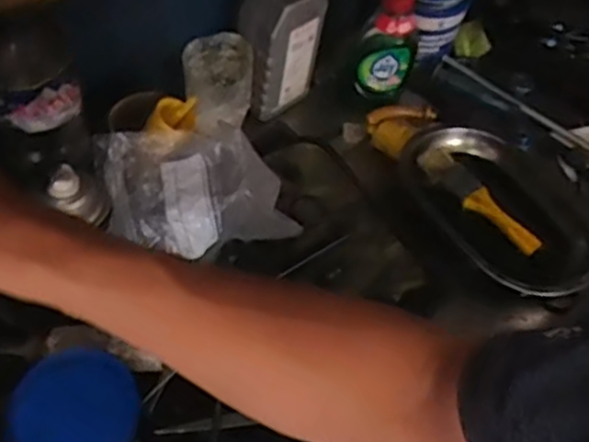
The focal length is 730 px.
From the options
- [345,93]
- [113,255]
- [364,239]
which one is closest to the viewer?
[113,255]

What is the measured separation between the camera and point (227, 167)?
640mm

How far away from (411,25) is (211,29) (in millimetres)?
204

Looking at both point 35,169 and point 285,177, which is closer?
point 35,169

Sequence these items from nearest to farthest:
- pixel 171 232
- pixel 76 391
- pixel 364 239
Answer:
1. pixel 76 391
2. pixel 171 232
3. pixel 364 239

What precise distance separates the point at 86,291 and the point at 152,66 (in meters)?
0.486

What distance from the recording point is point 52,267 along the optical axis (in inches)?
13.31

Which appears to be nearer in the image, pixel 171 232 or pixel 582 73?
pixel 171 232

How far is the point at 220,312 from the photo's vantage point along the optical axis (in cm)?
36.7

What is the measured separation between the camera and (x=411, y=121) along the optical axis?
80.5 centimetres

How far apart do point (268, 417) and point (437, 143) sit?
0.447 meters

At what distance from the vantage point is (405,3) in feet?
2.412

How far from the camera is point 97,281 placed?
346 mm

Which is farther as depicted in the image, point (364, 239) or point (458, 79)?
point (458, 79)

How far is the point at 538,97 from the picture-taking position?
0.856 meters

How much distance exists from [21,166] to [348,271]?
1.007 ft

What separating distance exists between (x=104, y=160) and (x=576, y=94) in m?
0.536

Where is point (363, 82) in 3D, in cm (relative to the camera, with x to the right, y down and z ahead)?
(7.5, -15.3, 80.6)

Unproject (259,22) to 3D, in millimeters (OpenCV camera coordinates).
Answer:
(-34, -194, 713)

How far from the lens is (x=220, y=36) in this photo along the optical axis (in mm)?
740

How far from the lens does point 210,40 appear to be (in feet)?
2.451

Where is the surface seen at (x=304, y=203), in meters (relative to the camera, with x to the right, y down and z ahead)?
(0.010, -0.018, 0.740)

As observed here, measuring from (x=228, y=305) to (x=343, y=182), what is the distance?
0.414 metres
